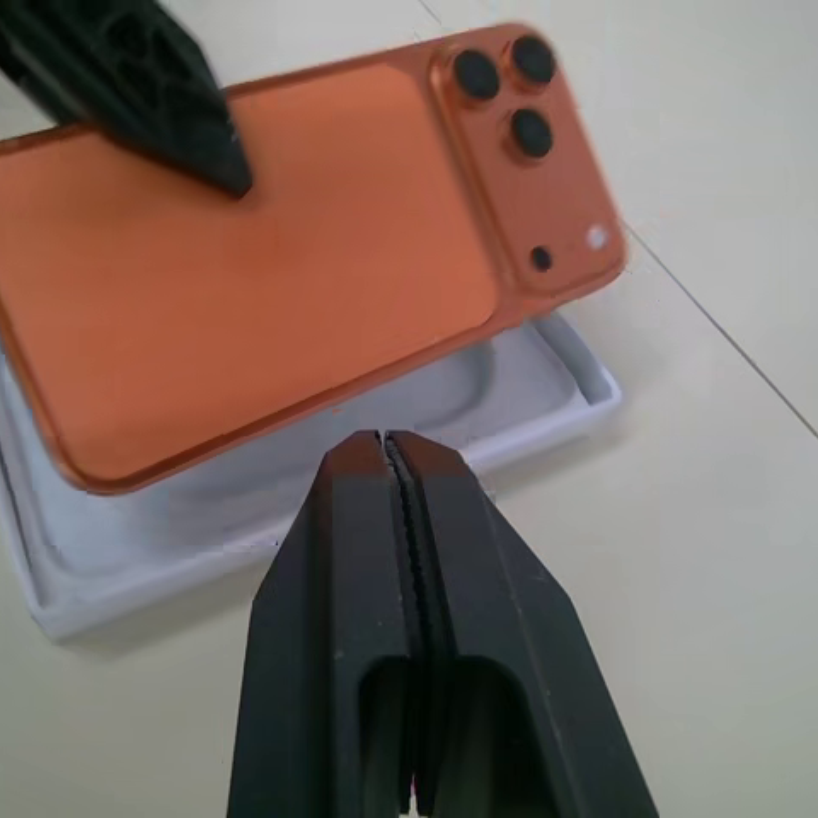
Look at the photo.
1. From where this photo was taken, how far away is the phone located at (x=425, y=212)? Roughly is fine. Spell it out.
Seventeen centimetres.
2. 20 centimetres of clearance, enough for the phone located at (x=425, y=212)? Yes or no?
Yes.
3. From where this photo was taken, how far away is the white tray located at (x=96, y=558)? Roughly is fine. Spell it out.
Eighteen centimetres.
